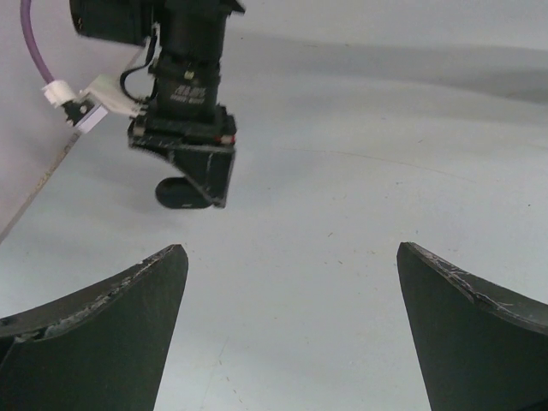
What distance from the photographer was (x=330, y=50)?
1.940 feet

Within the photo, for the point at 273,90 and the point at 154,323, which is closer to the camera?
the point at 154,323

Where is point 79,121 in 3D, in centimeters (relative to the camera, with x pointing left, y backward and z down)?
(17.8, -34.6, -7.7)

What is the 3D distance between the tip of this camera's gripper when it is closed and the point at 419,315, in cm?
5.4

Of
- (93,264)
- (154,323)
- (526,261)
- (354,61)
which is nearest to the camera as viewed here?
(154,323)

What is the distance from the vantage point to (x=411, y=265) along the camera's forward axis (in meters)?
0.129

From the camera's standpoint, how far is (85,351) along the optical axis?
0.081m

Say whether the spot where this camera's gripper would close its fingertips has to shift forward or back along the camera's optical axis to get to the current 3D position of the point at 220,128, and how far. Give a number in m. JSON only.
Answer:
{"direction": "forward", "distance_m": 0.214}

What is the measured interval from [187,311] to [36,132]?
0.385 metres

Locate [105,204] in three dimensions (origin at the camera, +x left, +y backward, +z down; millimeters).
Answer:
(247, -555, -2)

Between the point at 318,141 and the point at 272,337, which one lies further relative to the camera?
the point at 318,141

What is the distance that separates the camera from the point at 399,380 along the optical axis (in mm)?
363

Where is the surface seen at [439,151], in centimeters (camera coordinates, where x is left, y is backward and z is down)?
(-21.6, -46.6, -7.0)

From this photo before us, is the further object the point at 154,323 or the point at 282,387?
the point at 282,387

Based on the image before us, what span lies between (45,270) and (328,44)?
542 millimetres

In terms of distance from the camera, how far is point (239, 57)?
63.2 cm

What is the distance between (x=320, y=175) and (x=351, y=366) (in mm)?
236

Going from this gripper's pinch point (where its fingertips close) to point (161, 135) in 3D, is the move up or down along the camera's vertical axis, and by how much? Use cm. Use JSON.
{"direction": "up", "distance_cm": 8.5}

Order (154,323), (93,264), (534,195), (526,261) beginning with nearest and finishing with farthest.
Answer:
(154,323) < (526,261) < (534,195) < (93,264)

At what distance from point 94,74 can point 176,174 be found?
10.45 inches

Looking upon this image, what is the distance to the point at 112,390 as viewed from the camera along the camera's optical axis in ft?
0.302

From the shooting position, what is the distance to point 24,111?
0.567m

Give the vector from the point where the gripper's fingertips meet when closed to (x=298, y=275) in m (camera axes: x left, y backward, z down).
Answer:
(-0.023, -0.288, 0.064)

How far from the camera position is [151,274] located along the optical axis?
0.116 metres

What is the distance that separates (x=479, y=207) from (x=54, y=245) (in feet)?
1.878

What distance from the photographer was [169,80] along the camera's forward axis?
13.21 inches

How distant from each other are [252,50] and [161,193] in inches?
13.71
